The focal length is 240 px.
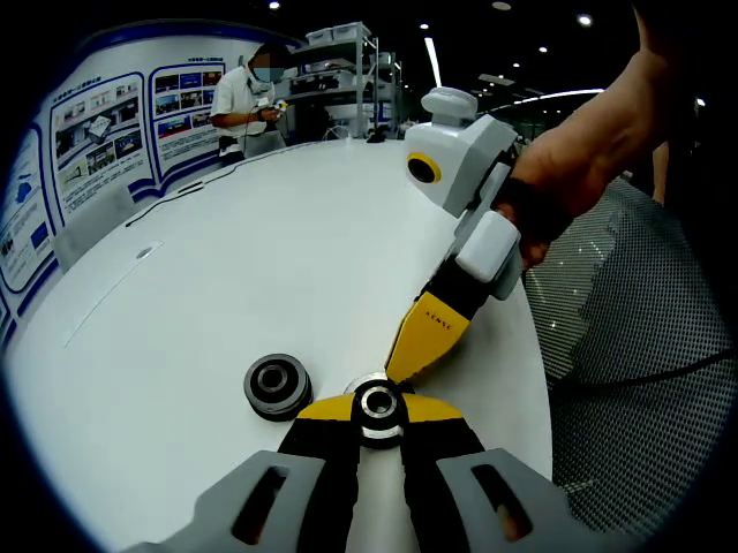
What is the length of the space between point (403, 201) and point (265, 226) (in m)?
0.235

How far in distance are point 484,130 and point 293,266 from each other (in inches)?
8.77

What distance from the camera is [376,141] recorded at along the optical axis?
1230mm

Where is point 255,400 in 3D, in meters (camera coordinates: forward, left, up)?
(0.119, 0.070, -0.069)

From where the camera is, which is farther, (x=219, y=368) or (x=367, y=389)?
(x=219, y=368)

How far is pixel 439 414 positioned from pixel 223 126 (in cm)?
170.4

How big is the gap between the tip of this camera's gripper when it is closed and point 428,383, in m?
0.048

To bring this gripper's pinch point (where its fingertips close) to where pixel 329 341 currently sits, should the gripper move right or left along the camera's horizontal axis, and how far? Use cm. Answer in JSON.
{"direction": "left", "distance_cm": 3.8}

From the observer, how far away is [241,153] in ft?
3.960

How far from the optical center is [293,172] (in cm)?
64.6

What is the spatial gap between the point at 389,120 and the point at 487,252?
3976mm

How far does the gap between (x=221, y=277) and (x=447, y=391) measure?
0.259 m

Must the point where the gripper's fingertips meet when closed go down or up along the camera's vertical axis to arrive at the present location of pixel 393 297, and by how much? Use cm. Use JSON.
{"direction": "up", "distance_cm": 4.5}

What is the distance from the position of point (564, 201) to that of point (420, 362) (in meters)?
0.143

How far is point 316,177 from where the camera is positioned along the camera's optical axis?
568 millimetres

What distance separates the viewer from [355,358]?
16.7 cm

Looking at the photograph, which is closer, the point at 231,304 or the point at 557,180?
the point at 557,180

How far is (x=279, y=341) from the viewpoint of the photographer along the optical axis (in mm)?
178

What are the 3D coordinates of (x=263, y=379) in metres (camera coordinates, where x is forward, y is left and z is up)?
(0.129, 0.067, -0.058)

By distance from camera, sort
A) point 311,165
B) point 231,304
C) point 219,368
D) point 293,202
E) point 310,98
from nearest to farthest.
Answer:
point 219,368
point 231,304
point 293,202
point 311,165
point 310,98

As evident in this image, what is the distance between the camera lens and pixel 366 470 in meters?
0.105

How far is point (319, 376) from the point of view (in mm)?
155

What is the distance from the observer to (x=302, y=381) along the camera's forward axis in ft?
0.433

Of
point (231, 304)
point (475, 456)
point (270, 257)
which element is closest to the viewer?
point (475, 456)

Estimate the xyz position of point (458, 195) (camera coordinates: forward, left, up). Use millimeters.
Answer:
(159, -59, 62)

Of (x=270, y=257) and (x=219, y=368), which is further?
(x=270, y=257)

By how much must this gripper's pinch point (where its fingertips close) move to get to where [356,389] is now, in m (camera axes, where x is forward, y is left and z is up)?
(0.012, 0.014, -0.001)
